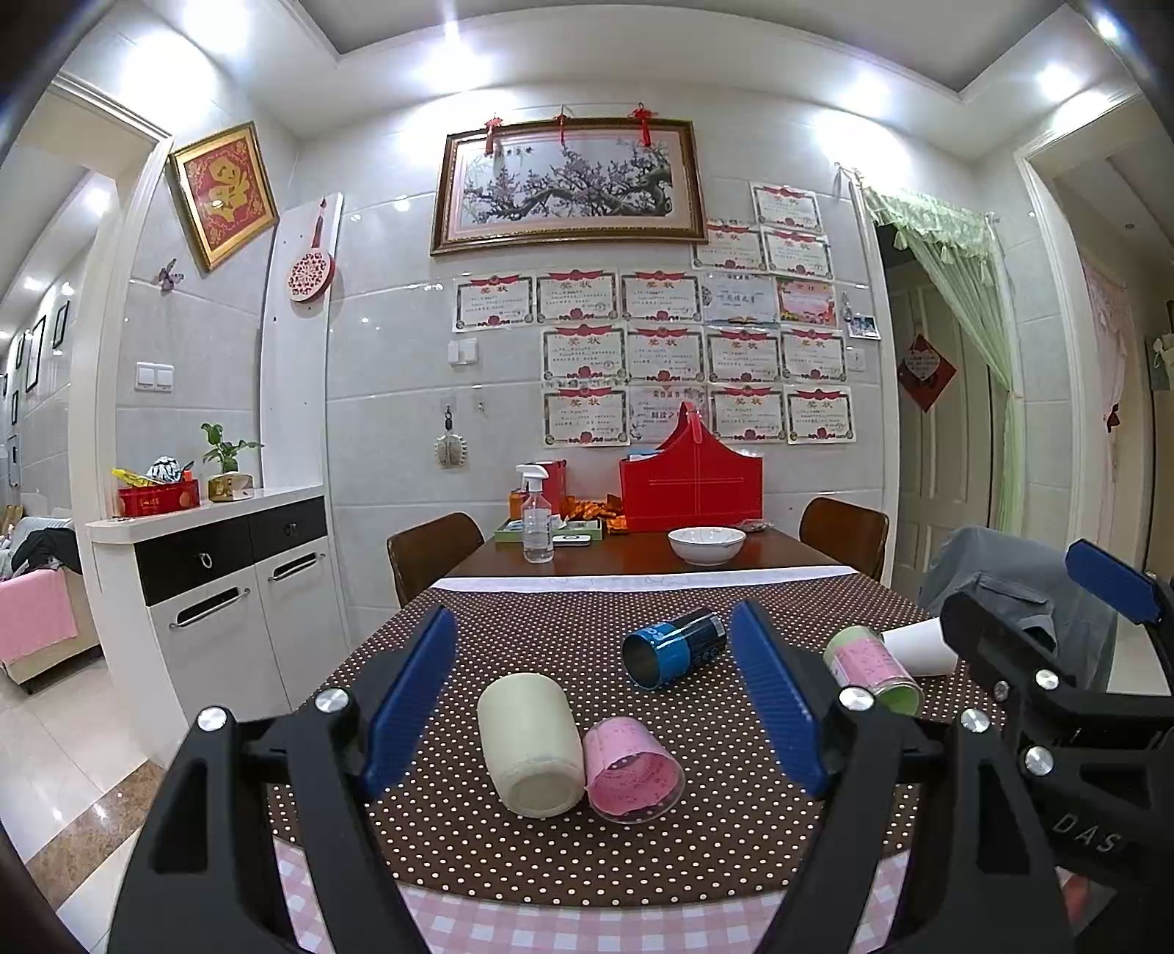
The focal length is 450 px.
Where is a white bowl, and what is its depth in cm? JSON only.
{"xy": [698, 544], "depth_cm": 90.8}
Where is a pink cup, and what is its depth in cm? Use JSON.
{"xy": [633, 780], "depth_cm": 27.0}
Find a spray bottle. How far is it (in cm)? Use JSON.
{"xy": [536, 511], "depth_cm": 101.4}
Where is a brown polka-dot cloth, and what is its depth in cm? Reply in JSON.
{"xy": [739, 829], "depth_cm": 23.9}
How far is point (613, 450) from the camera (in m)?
1.479
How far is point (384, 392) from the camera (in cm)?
147.4
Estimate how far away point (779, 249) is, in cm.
138.7
